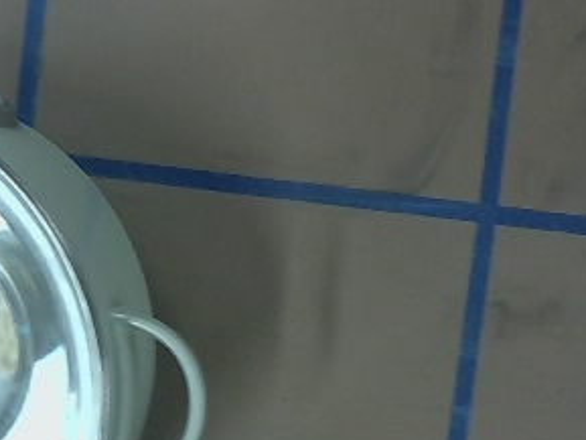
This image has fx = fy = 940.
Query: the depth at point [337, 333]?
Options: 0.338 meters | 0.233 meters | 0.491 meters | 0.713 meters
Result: 0.491 meters
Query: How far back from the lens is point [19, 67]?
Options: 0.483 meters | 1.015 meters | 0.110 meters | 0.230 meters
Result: 0.483 meters
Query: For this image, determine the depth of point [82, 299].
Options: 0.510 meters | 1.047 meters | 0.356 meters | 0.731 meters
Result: 0.356 meters
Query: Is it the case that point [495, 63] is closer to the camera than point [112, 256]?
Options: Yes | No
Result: No
